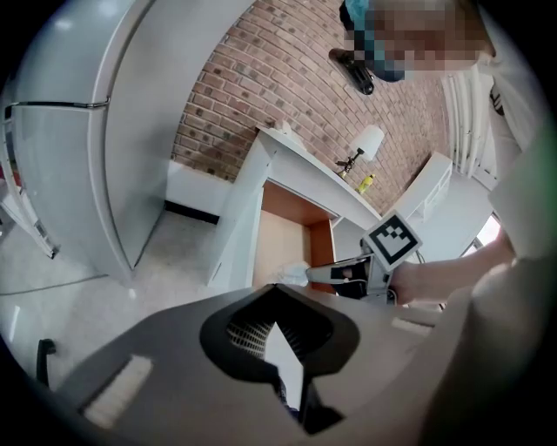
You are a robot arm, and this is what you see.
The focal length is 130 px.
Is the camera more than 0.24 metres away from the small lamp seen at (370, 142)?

Yes

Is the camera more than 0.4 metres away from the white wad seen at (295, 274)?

No

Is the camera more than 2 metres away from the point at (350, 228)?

No

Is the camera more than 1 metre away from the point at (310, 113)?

No

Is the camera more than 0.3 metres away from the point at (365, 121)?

Yes

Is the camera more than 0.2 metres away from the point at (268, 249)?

Yes

